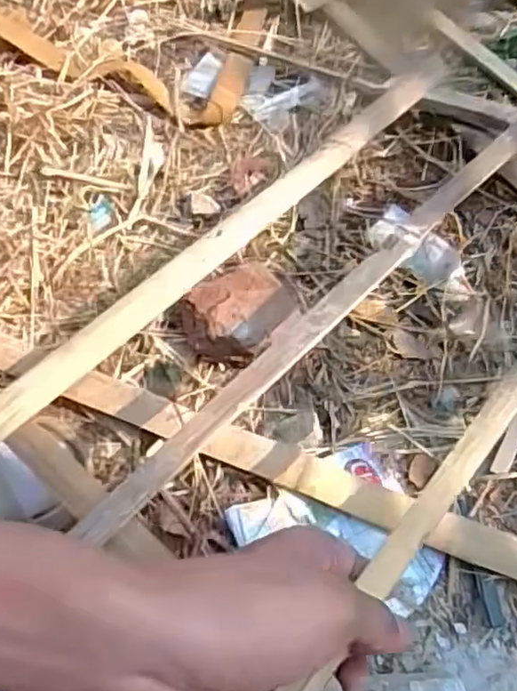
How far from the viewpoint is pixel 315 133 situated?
1.828ft

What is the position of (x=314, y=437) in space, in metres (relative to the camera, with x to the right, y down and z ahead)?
(0.042, 0.068, 0.456)

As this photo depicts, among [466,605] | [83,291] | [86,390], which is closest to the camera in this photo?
[466,605]

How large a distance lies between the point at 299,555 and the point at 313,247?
326 millimetres

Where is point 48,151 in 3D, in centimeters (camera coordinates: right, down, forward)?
(-18.1, -16.9, 56.2)

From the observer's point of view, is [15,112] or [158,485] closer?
[158,485]

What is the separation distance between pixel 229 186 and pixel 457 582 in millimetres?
366

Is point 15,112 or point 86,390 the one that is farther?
point 15,112

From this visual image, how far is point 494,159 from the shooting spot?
0.440 metres

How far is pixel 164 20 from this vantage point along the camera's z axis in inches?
24.92

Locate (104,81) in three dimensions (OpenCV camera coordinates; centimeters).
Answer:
(-14.0, -24.3, 59.1)

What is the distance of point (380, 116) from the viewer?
50.2cm

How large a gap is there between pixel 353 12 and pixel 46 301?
1.282ft

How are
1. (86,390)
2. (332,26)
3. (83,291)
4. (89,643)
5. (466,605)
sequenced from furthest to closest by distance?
(332,26)
(83,291)
(86,390)
(466,605)
(89,643)

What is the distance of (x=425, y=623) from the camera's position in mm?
423

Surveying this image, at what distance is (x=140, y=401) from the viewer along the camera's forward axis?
464mm

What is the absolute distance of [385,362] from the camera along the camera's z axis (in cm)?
48.0

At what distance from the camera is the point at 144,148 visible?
0.565 m

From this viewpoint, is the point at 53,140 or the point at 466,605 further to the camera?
the point at 53,140

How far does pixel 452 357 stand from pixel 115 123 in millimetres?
363

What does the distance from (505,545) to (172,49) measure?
0.530 metres

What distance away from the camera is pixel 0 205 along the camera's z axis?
1.811ft

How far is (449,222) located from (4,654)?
44.3cm
